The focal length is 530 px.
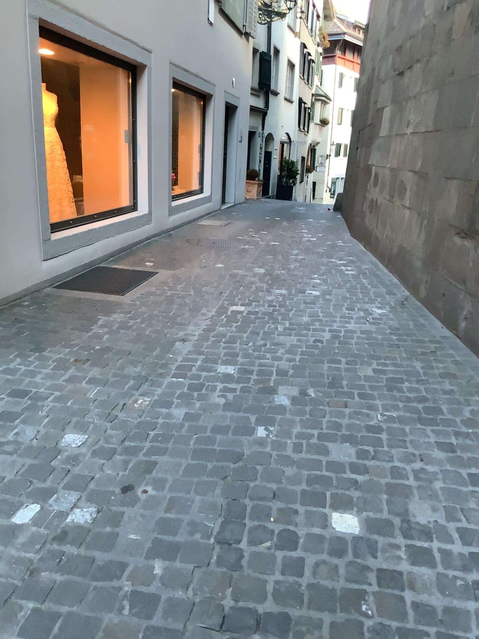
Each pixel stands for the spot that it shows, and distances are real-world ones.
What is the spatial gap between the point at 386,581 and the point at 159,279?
3741mm

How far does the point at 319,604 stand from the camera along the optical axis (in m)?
1.50

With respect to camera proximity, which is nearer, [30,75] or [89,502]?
[89,502]

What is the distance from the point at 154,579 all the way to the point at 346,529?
65 cm

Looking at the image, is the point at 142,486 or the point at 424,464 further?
the point at 424,464

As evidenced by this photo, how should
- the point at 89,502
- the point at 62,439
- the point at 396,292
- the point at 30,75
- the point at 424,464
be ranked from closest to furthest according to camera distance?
the point at 89,502
the point at 424,464
the point at 62,439
the point at 30,75
the point at 396,292

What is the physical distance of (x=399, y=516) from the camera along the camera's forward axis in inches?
72.0

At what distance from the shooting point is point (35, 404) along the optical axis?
254 cm

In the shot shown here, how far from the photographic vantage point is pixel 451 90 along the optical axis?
13.5 ft

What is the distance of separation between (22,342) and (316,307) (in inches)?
85.8

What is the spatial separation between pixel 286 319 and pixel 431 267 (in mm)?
1276

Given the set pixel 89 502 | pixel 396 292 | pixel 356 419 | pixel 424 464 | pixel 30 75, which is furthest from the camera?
pixel 396 292

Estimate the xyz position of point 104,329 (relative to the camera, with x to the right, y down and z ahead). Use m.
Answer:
(-0.90, 0.11, 3.57)

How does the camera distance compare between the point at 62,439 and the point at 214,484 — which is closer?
the point at 214,484

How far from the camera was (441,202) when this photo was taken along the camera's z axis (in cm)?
416

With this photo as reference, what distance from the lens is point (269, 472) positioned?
2088 millimetres

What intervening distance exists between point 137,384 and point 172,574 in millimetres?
1352

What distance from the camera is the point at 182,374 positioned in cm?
297

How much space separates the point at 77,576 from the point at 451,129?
12.9 feet

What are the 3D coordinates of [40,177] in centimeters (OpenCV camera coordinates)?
(-154, -105, 411)

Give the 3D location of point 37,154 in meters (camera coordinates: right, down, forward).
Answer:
(-1.51, -1.19, 3.99)

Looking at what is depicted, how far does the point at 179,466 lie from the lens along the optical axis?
2.13m

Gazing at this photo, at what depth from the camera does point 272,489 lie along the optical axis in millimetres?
1979
